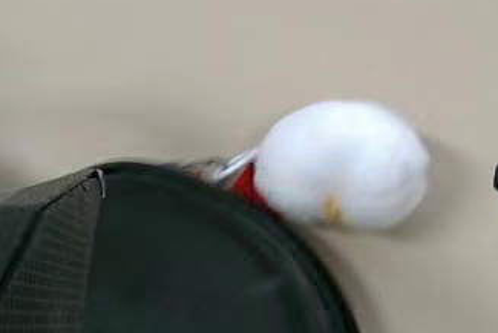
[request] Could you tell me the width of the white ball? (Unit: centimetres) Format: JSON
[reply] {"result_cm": 6.5}
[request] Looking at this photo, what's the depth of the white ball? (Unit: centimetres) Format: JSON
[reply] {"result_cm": 22.5}
